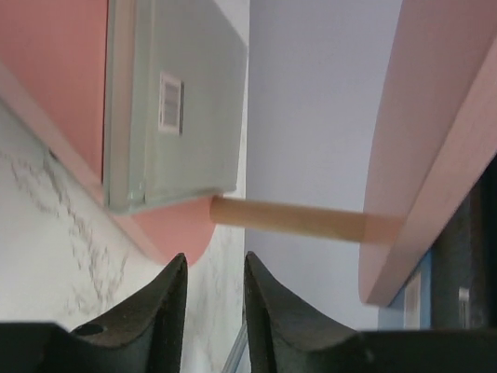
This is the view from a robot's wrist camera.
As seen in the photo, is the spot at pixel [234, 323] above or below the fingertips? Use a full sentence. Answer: The spot at pixel [234, 323] appears below the fingertips in the photo.
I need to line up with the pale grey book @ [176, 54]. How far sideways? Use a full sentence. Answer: The sideways correction needed to align the end effector with the pale grey book @ [176, 54] is 2.3 centimetres to the left.
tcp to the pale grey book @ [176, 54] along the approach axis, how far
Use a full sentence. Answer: The forward distance from the fingertips along the tool axis to the pale grey book @ [176, 54] is 13.7 centimetres.
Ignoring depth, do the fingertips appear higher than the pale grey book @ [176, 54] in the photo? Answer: No.
